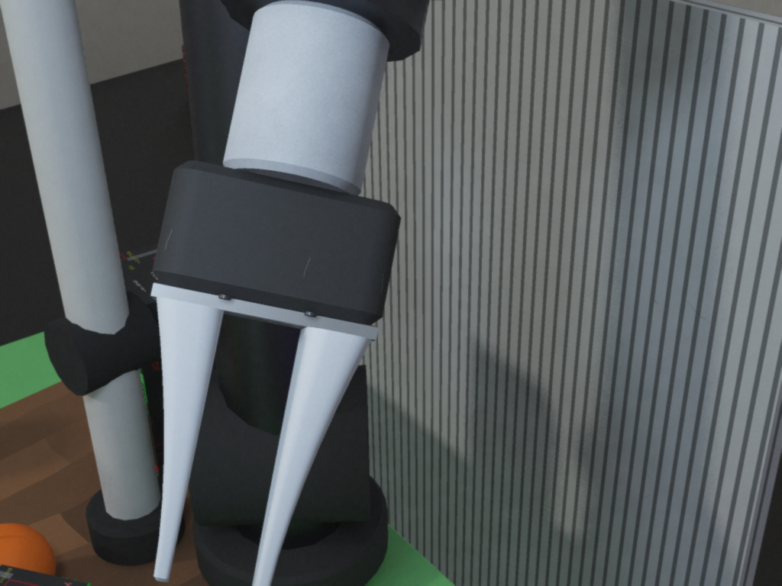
What is the depth value of the point at column 465, row 13?
850 millimeters
Measure the point at column 347, row 445 to the point at column 29, row 180, straight line.
3172 millimeters
From the camera's point of view, is the point at column 347, row 445 or the point at column 31, row 178 farther away?
the point at column 31, row 178
Depth estimate for the point at column 29, row 180, please.
3562 millimeters
Tell me if the point at column 327, row 404 is beyond 570 millimeters from the camera. True or false?
false
The point at column 301, row 206 vs the point at column 338, row 429: is the first one nearer the camera? True or false?
true
